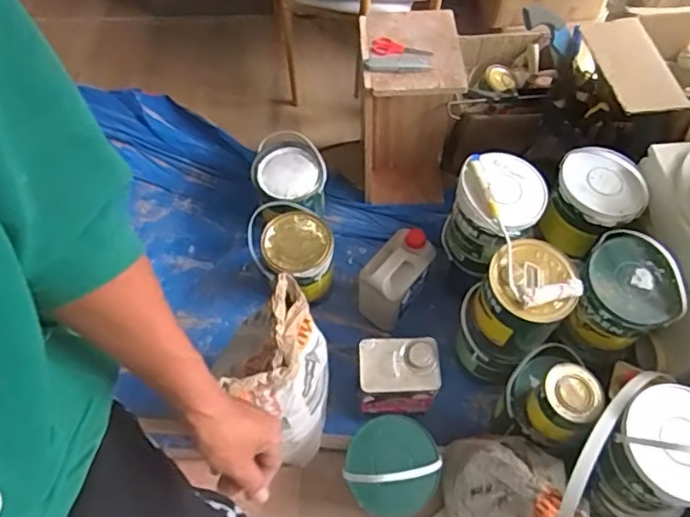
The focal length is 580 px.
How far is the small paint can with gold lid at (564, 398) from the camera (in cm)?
110.1
